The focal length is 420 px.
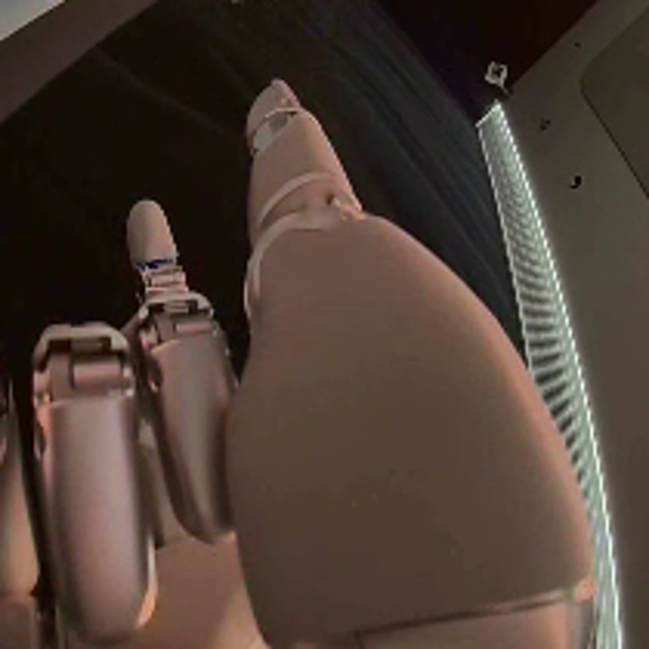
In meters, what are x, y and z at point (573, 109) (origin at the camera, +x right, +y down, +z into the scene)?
(1.637, -1.057, 2.287)

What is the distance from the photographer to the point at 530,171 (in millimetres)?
2549

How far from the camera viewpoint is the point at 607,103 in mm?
2037

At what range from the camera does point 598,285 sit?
6.237ft

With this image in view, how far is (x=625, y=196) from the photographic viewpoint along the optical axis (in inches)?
72.82

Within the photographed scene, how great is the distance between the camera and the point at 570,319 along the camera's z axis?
2.010m

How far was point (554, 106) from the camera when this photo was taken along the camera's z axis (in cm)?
244.8

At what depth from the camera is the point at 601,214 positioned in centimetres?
197.7

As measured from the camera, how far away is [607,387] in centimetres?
171.4

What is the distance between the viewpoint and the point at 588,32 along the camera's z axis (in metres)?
2.254
